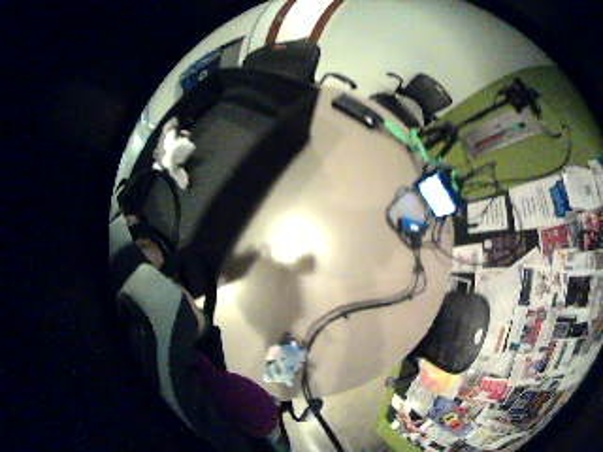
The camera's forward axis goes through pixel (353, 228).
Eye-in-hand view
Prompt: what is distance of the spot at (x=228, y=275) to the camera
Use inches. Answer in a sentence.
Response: In camera coordinates, the spot at (x=228, y=275) has a depth of 7.9 inches.

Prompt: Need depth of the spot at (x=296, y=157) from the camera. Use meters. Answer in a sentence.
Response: Measured from the camera, the spot at (x=296, y=157) is 0.291 meters away.

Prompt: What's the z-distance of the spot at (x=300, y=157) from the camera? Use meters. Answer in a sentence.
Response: From where the picture was taken, the spot at (x=300, y=157) is about 0.296 meters away.

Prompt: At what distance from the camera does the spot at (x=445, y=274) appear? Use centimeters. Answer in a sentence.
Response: Along the camera's viewing axis, the spot at (x=445, y=274) is 46.7 centimeters out.

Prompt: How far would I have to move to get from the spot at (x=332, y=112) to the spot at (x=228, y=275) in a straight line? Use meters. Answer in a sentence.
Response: A straight line from the spot at (x=332, y=112) to the spot at (x=228, y=275) would be 0.464 meters long.

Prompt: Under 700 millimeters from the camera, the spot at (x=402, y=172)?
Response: Yes.

